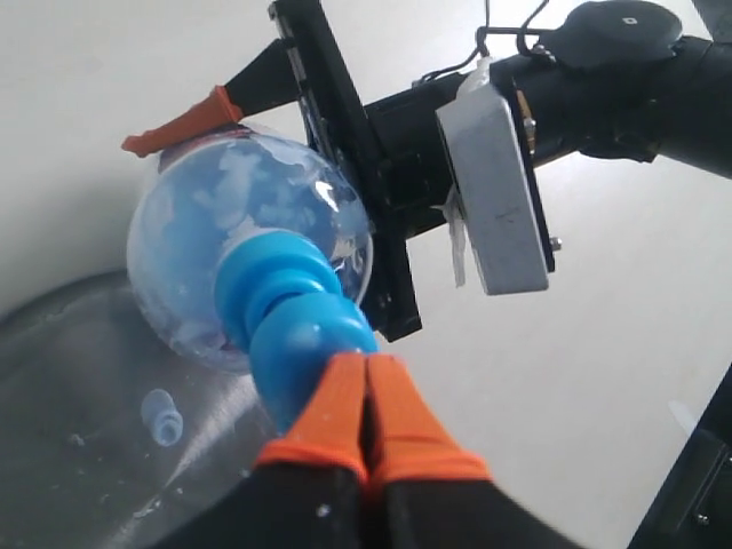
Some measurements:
The surface at (211, 405) nearer to the lens than the surface at (252, 30)? -> yes
Could you tell me how far apart the surface at (211, 405) and the surface at (149, 373) really are? [centimeters] -> 4.0 cm
In terms of distance to the camera, which is greater: the surface at (301, 60) or the surface at (650, 494)? -> the surface at (650, 494)
If I'm looking through this camera, how far away is the surface at (447, 341)? [centimeters] -> 41.7 cm
Depth estimate for the surface at (149, 373), please. [centimeters] -> 31.4 cm
